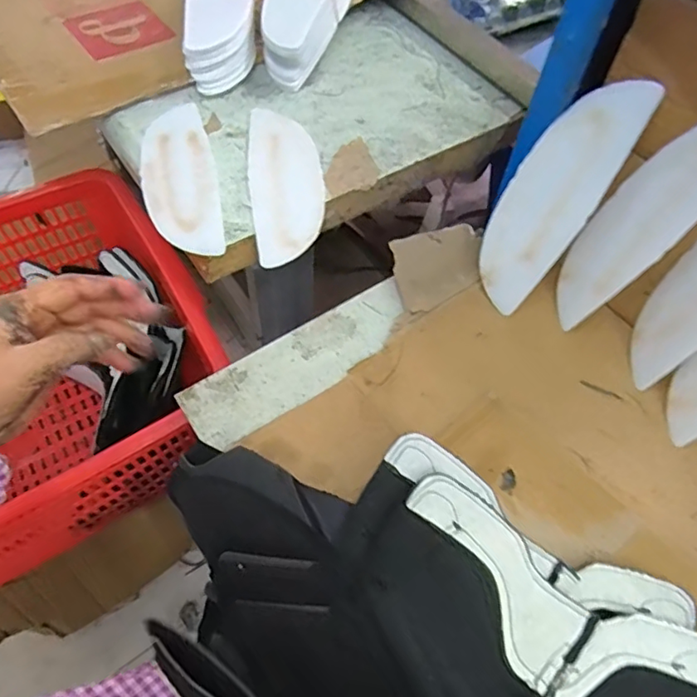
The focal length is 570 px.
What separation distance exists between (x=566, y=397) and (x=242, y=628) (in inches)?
12.98

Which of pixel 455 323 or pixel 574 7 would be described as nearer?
pixel 574 7

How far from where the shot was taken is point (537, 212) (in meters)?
0.508

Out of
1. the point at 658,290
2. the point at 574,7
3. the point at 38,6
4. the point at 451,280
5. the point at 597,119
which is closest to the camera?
the point at 574,7

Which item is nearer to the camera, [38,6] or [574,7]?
[574,7]

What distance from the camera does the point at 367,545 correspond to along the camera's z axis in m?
0.389

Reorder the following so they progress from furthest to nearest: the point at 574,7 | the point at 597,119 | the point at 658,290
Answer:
the point at 658,290 > the point at 597,119 > the point at 574,7

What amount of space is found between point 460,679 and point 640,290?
1.222 ft

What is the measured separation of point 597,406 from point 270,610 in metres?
0.325

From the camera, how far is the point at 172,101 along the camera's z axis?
0.624 meters

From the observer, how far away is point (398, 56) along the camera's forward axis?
2.297ft

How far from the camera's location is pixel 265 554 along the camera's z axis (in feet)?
1.368

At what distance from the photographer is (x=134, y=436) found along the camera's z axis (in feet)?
1.888

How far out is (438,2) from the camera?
2.303ft

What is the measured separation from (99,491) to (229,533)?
0.939 ft

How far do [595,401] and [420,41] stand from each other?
1.645 feet

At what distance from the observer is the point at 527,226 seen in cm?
51.6

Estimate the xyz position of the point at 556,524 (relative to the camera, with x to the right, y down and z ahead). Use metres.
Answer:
(0.160, 0.136, 0.439)

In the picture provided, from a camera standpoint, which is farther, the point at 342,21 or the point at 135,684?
the point at 342,21

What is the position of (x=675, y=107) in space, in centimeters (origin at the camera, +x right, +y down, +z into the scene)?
(26.1, -19.3, 45.5)

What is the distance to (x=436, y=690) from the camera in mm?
356

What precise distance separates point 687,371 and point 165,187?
0.509 m

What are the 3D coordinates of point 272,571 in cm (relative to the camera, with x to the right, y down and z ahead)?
(-5.5, 16.1, 41.0)
